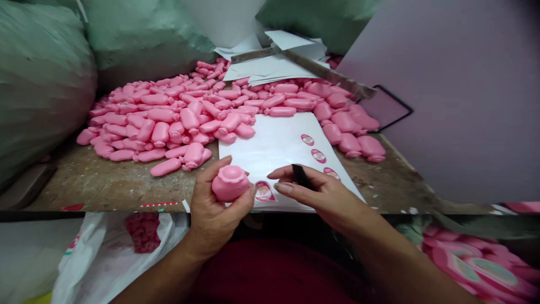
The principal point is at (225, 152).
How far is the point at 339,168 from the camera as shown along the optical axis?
0.906 ft

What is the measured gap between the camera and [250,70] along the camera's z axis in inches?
21.41

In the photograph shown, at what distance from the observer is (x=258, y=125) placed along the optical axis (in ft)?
1.248

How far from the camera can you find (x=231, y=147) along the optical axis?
13.31 inches

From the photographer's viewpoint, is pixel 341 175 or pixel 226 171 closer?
pixel 226 171

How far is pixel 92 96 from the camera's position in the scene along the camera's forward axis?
0.447m

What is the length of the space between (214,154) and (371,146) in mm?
378

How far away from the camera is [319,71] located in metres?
0.392

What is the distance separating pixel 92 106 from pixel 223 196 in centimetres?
62.7

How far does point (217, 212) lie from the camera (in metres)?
0.145

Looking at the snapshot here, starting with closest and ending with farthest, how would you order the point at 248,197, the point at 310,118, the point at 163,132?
the point at 248,197
the point at 163,132
the point at 310,118

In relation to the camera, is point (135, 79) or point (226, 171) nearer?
point (226, 171)

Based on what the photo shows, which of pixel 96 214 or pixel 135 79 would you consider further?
pixel 135 79

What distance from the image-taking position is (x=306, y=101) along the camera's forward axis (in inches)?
15.16

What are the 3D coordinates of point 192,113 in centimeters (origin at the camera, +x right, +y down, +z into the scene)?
(-8.4, -13.1, 33.6)

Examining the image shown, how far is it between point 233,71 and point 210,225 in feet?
2.358

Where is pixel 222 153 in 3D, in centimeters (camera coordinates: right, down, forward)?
(-0.6, 0.6, 32.8)

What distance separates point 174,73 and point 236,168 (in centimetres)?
71.5

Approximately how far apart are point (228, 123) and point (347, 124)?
30.2cm

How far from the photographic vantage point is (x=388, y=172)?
11.32 inches

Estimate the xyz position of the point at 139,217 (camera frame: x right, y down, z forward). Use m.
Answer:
(-0.452, 0.460, 0.699)

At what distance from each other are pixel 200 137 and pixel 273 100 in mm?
266

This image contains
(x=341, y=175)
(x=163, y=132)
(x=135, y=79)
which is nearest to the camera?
(x=341, y=175)
